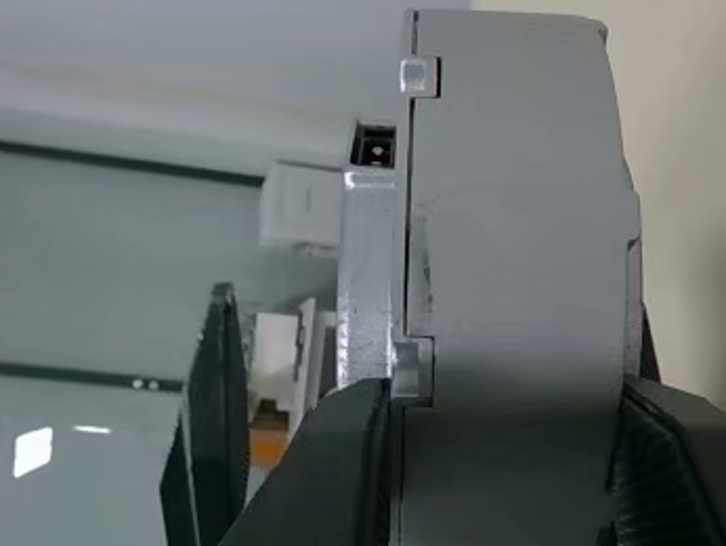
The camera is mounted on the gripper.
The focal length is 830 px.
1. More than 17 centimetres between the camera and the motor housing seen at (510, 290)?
Nope.
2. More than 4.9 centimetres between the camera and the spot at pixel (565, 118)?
Yep.
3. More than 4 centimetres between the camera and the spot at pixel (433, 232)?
Yep.
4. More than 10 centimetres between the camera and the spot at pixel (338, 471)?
Nope.
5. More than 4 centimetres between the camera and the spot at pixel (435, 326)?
Yep.
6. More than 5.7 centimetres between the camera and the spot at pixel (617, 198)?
Yep.
